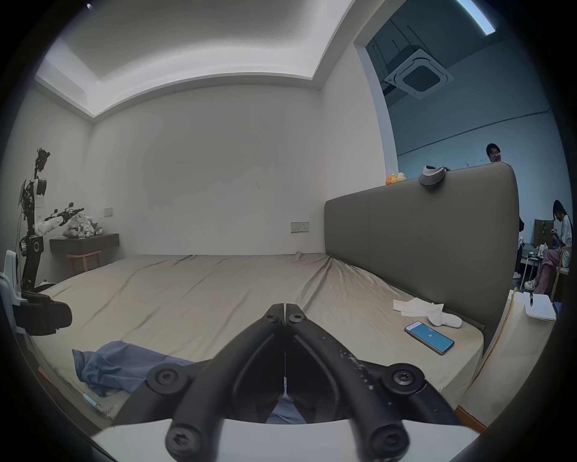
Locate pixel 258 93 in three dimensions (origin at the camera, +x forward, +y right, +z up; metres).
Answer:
(1.424, -0.327, 1.481)

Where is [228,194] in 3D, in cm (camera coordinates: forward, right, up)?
(147.0, -55.1, 33.6)

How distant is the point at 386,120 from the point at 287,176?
38.87 inches

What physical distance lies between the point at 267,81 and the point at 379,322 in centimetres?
219.8

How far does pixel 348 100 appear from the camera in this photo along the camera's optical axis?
1.057 metres

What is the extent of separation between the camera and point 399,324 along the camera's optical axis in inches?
16.58

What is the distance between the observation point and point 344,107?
3.692 ft

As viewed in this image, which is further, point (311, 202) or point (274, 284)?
point (311, 202)

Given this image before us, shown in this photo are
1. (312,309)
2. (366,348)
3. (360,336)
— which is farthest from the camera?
(312,309)

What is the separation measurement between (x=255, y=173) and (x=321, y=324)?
1.378m

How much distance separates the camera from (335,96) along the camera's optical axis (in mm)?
1236

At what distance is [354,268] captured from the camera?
1052 mm

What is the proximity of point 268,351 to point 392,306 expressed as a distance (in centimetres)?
66.5

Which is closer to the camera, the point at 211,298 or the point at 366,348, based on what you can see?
the point at 366,348

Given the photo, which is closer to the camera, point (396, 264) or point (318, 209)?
point (396, 264)

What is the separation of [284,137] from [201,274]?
1.416m

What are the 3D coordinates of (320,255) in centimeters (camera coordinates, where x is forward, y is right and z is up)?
(151.1, 28.4, -21.5)

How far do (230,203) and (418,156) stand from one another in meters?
5.857

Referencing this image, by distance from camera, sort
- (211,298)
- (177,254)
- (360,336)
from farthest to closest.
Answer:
1. (177,254)
2. (211,298)
3. (360,336)

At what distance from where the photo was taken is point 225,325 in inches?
18.68

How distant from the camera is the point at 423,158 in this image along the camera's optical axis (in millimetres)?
3952

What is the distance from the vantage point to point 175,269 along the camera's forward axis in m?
0.996

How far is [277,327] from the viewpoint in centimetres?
7.9
